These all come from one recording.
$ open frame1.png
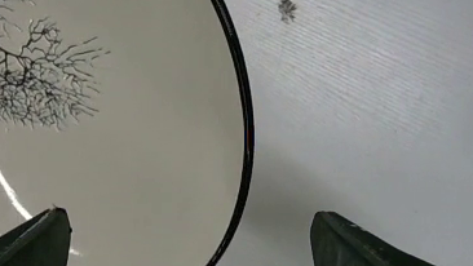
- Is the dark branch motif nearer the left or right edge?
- Left
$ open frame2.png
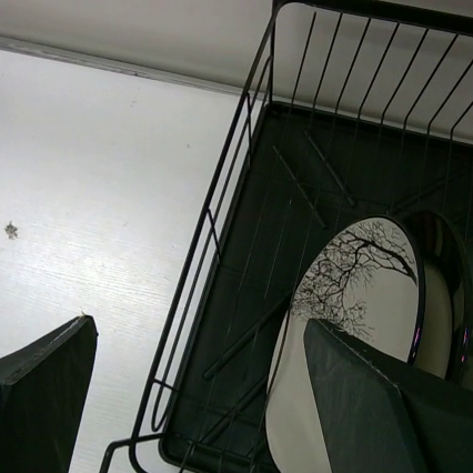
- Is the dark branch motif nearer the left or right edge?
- Right
